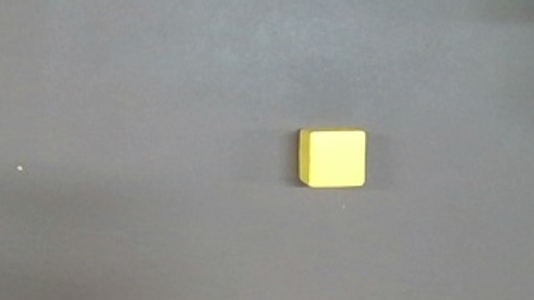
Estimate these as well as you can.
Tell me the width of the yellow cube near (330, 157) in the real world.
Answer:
approx. 5.9 centimetres
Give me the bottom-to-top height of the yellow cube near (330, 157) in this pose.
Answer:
approx. 4.5 centimetres
